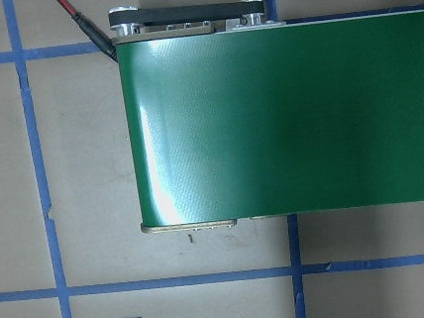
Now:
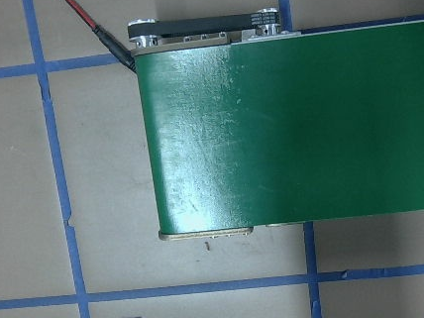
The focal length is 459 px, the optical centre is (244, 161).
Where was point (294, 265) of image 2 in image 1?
[278, 257]
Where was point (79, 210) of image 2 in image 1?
[59, 202]
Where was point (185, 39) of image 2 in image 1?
[168, 27]
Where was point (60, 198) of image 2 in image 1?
[40, 190]
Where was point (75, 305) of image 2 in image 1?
[55, 299]
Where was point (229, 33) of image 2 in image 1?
[213, 22]
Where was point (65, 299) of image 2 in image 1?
[45, 293]
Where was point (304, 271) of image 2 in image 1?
[288, 264]
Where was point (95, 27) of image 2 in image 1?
[75, 14]
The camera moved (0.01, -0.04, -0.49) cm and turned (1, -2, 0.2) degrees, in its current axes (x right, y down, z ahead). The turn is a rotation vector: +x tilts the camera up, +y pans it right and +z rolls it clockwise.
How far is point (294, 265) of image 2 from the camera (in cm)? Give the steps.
In image 1: (278, 257)
Lens distortion: small
With the camera's turn undone = (278, 257) rotated by (-1, 2, -0.2) degrees = (295, 266)
Shift in x = 295 − 294 = 1 px, too small to triangulate
Depth ≈ 46.1 cm
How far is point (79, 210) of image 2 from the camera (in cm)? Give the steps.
In image 1: (59, 202)
Lens distortion: small
With the camera's turn undone = (59, 202) rotated by (-1, 2, -0.2) degrees = (77, 210)
Shift in x = 77 − 79 = -2 px, too small to triangulate
Depth ≈ 46.2 cm
